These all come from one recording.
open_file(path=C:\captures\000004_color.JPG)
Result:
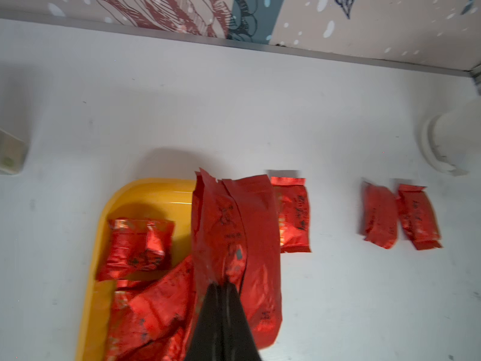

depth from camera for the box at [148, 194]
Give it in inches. about 8.9 inches
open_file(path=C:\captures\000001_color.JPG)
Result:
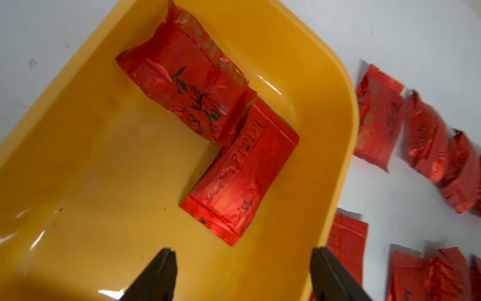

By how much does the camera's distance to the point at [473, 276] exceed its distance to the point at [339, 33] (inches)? about 2.0 inches
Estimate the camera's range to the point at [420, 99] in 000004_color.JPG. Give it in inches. about 18.3 inches
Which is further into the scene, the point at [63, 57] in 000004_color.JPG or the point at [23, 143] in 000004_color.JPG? the point at [63, 57] in 000004_color.JPG
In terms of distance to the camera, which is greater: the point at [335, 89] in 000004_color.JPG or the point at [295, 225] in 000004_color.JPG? the point at [335, 89] in 000004_color.JPG
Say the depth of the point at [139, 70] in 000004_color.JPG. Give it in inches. about 11.7 inches
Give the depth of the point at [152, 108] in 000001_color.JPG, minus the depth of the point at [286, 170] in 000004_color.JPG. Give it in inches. -6.6 inches
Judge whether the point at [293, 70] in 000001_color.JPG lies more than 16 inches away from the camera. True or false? false
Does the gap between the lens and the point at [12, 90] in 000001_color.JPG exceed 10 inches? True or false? false
